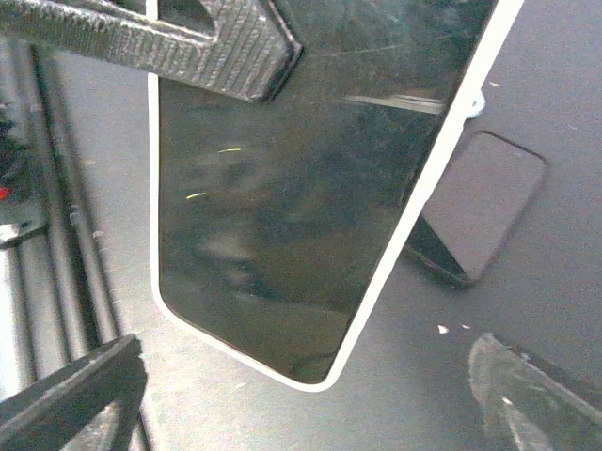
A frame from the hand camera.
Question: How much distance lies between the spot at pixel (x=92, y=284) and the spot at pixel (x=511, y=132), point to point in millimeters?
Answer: 423mm

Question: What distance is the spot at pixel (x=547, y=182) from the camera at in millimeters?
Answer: 330mm

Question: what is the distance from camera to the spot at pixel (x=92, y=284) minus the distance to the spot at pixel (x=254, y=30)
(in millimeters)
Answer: 263mm

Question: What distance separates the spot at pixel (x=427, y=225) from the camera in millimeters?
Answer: 322mm

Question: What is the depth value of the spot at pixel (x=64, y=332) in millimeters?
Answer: 314mm

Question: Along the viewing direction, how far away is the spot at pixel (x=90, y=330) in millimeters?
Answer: 314mm

